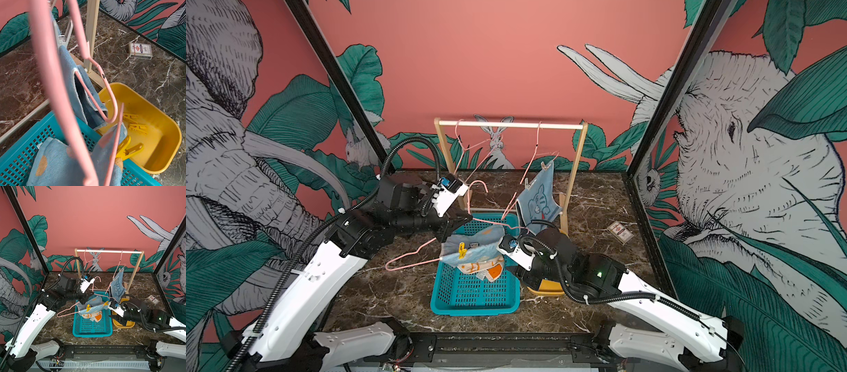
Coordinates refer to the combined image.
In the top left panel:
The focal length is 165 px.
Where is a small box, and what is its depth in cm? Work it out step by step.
Pixel: (140, 50)
Edge pixels: (128, 49), (151, 52)
Span in the image = √((151 - 128)² + (52 - 49)²) = 23 px
Physical span ≈ 9.0 cm
Distance from the camera = focal length · physical span / span in the image = 165 · 9.0 / 23 = 64.6 cm
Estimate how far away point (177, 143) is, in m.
0.420
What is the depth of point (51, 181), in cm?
35.8
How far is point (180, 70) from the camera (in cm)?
62.7
